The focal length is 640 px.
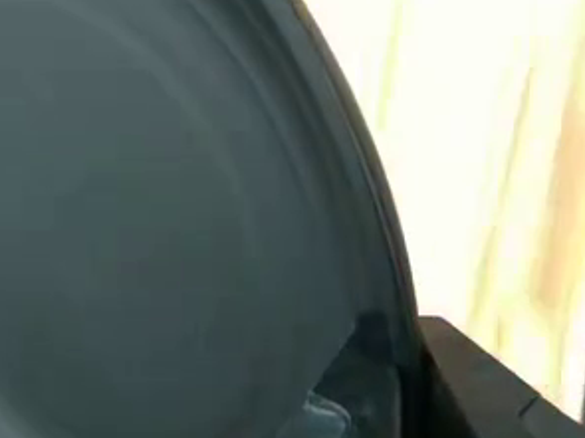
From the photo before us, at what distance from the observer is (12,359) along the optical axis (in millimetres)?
175

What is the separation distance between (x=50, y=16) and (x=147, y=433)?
9.8cm

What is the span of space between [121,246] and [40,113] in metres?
0.034

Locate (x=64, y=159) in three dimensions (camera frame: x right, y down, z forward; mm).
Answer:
(-50, -13, 145)

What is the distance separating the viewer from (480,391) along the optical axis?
0.247ft

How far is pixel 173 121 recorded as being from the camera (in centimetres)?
13.1

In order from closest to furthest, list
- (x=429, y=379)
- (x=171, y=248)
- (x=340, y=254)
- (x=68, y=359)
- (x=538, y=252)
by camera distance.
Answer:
1. (x=429, y=379)
2. (x=340, y=254)
3. (x=171, y=248)
4. (x=68, y=359)
5. (x=538, y=252)

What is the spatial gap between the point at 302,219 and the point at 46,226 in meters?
0.067

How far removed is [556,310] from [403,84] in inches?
6.36

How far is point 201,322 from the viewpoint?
0.465 ft

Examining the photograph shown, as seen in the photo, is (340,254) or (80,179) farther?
(80,179)

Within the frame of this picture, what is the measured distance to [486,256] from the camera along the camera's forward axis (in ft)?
1.203

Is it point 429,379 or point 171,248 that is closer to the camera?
point 429,379

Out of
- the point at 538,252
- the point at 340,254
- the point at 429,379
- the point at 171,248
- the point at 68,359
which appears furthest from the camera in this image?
the point at 538,252

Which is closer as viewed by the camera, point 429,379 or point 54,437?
point 429,379

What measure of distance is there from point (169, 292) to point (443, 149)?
269 mm

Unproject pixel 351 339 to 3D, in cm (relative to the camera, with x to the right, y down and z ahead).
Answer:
(0.9, 1.8, 9.4)

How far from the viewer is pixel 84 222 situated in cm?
14.9

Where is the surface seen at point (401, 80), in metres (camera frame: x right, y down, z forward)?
(0.067, -0.084, 0.388)

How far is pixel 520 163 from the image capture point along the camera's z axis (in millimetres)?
374

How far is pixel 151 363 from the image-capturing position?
0.153 metres

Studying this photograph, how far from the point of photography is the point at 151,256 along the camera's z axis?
5.61 inches

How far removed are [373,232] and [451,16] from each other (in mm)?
335
